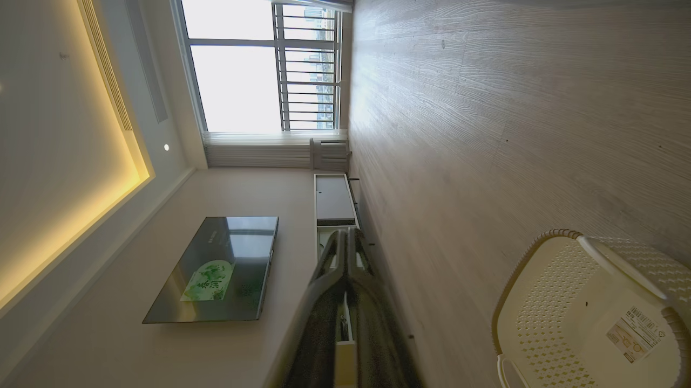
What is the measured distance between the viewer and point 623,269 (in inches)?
11.58

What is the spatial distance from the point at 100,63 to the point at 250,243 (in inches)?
99.77

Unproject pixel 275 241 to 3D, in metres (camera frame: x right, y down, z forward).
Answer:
(-0.628, 0.432, 2.425)

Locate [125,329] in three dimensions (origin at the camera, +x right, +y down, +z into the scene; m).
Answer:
(-1.474, 0.917, 1.750)

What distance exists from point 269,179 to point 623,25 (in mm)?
3401

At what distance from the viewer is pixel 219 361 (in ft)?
5.153

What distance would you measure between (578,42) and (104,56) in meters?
3.834

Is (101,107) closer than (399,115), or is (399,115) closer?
(399,115)

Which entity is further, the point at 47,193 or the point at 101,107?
the point at 101,107

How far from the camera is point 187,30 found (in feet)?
12.042

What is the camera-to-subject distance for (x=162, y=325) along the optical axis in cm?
177.7

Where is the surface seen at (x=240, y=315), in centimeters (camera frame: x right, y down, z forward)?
(-67.9, 79.8, 174.0)

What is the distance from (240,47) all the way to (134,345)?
3710 millimetres

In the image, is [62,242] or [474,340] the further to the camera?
[62,242]

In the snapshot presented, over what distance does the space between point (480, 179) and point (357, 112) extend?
2.422 m

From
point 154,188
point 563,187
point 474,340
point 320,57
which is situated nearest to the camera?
point 563,187

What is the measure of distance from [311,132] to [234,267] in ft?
7.417

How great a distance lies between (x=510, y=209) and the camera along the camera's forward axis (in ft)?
2.248

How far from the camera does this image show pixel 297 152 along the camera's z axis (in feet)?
11.868

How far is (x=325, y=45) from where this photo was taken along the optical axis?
3.675 metres

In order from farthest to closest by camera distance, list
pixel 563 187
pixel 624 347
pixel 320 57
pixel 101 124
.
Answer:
pixel 320 57, pixel 101 124, pixel 563 187, pixel 624 347

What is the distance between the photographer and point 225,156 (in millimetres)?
3733

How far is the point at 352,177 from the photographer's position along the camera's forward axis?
3.487m
